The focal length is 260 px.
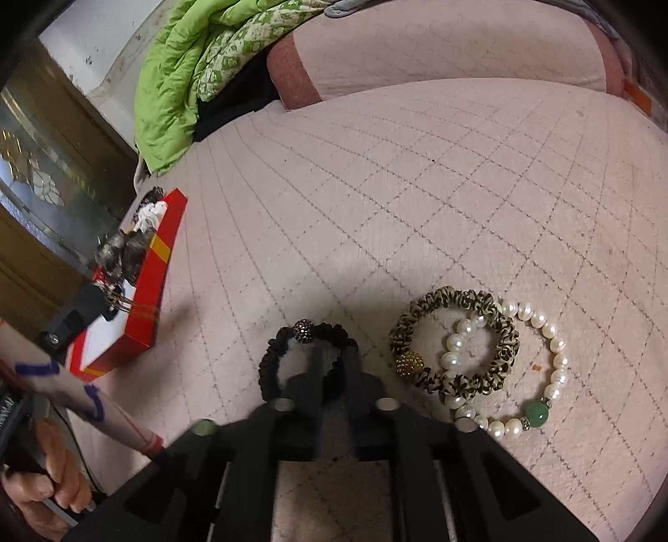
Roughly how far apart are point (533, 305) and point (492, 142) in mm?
161

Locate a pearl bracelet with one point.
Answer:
(542,358)

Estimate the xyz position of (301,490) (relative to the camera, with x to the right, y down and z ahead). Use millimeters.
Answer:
(-15, 105, 102)

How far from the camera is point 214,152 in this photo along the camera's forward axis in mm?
419

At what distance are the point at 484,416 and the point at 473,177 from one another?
164mm

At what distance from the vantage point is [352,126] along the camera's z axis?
267mm

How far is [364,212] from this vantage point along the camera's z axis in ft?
0.604

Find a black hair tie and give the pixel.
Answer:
(307,331)

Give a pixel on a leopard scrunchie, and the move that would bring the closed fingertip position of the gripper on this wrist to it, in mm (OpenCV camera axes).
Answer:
(455,337), offset (60, -12, -16)

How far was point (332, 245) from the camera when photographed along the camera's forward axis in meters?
0.180

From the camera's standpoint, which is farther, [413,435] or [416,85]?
[416,85]

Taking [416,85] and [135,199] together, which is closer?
[416,85]

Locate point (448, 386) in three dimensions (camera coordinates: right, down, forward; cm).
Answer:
(5.1, 4.2, 9.6)

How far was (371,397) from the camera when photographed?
0.275ft

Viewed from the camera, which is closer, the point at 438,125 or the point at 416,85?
the point at 438,125

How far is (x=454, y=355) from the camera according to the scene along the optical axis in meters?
0.109

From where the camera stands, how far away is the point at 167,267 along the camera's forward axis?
26.6 centimetres

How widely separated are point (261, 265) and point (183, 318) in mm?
94

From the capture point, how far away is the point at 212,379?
161 millimetres

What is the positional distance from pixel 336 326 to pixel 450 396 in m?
0.072
